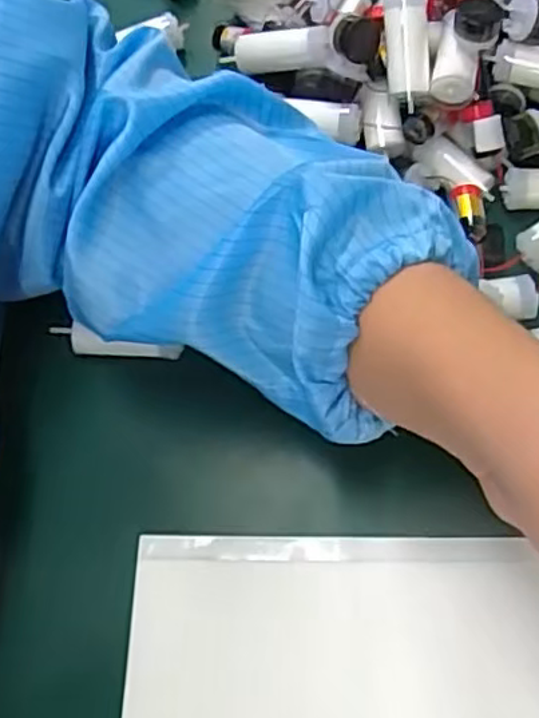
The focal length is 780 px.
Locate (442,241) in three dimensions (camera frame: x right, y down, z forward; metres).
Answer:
(0.062, -0.043, 0.273)

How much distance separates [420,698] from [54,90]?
26.7 centimetres

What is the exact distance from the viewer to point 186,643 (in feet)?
1.10

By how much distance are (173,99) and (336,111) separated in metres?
0.11

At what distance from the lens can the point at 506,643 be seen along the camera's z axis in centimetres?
31.7

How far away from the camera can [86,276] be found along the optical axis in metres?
0.31

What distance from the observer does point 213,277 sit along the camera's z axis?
273 mm

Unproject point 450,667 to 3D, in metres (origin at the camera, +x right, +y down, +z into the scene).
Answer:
(0.072, 0.118, 0.319)

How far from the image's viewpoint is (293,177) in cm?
25.0

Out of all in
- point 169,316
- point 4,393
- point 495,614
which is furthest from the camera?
point 4,393

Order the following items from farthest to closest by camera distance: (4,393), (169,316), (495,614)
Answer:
(4,393)
(495,614)
(169,316)

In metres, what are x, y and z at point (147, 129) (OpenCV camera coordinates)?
(-0.044, -0.086, 0.287)

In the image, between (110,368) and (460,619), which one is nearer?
(460,619)

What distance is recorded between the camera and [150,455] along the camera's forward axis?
0.38 metres

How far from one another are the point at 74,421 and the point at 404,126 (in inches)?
8.21

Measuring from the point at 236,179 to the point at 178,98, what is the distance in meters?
0.04

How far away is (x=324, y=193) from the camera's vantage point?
24.7 cm

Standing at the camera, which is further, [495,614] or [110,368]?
[110,368]

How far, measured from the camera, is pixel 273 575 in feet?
1.10

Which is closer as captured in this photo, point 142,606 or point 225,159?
point 225,159

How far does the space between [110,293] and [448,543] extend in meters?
0.17

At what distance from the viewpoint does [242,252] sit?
0.883 feet

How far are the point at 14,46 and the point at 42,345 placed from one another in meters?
0.15
